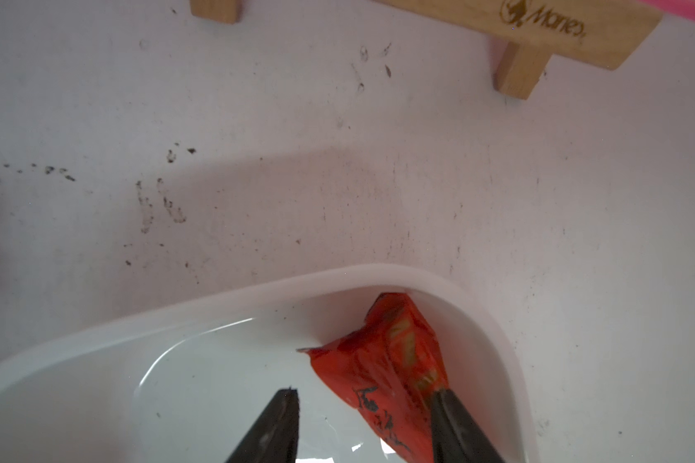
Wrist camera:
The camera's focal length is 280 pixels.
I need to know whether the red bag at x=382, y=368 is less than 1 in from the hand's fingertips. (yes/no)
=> yes
